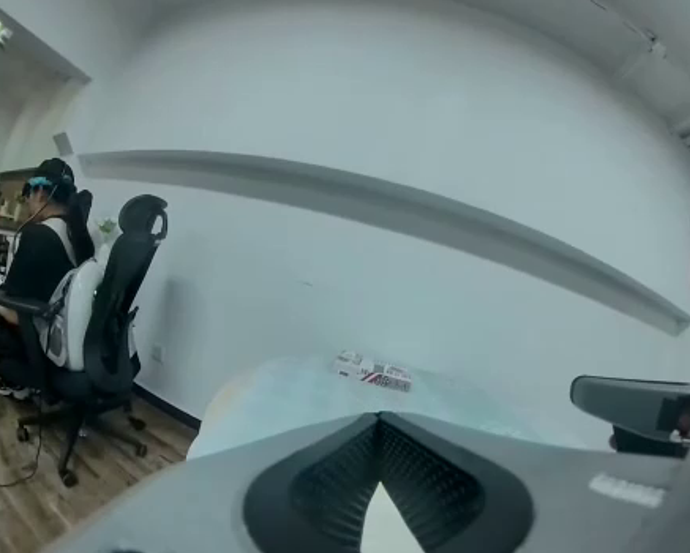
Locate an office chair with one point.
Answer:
(119,312)

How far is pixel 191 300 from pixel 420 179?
1.271 meters

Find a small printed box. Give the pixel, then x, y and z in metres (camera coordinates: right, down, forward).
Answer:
(375, 372), at (0.092, 0.302, 0.707)

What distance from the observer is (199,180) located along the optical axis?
1.245 m

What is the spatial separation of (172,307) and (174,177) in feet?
2.571

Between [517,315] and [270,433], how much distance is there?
1.133 meters

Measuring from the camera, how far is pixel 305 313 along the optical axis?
3.564 feet

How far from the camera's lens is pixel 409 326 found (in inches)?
40.17

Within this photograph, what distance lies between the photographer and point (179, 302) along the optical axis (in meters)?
1.185

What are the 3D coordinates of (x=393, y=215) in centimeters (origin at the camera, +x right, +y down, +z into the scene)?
(22.4, -28.6, 108.2)

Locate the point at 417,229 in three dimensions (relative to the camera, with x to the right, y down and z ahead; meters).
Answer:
(0.331, -0.219, 1.061)

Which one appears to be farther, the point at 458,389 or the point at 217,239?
the point at 217,239

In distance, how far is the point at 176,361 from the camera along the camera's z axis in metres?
1.159

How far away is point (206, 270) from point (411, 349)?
3.628 ft

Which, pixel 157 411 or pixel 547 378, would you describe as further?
pixel 157 411

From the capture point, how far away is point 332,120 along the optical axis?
0.999m

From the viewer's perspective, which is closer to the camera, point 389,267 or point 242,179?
point 389,267

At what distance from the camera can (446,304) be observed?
1.009m

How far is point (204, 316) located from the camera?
3.791ft
